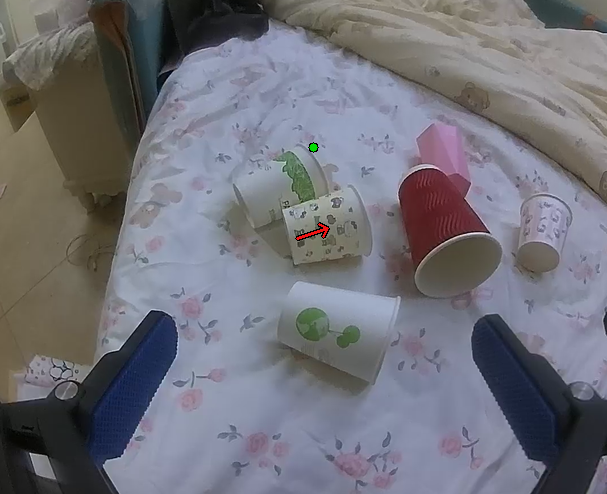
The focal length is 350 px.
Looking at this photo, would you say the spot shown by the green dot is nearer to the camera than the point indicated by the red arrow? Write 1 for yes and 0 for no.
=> 0
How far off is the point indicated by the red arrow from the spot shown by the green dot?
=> 19.4 cm
